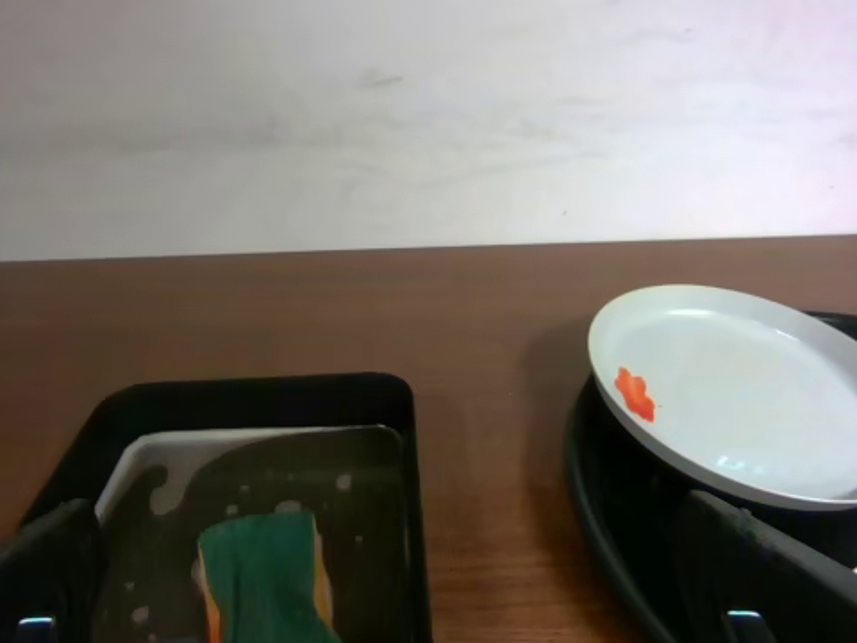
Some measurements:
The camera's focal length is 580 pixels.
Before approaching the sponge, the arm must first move 5 cm left and 14 cm down.
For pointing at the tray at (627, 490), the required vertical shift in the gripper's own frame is down.
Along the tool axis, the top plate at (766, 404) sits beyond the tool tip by 23 cm.
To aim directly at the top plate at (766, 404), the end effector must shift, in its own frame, down.
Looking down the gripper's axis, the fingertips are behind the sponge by 10 cm.
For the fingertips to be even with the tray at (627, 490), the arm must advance 17 cm.
